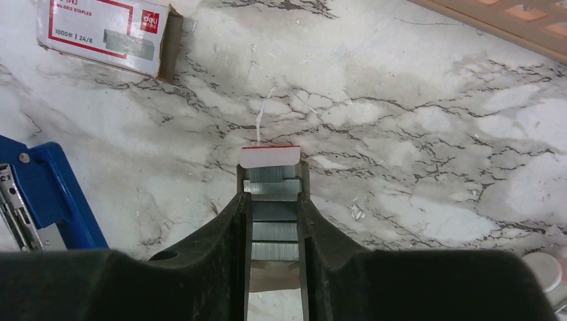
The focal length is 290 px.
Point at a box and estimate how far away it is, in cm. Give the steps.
Position in the image: (121, 33)
Endpoints: (37, 20), (178, 45)
Apparent size = √((178 − 37)² + (45 − 20)²) = 143 px
Actual size ≈ 7.2 cm
Distance = focal length × actual size / apparent size = 290 × 7.2 / 143 = 14.6 cm
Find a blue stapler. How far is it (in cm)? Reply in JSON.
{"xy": [48, 217], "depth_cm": 16.9}
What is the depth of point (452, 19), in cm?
15.7
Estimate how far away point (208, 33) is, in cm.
16.5
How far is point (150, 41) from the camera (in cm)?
15.1
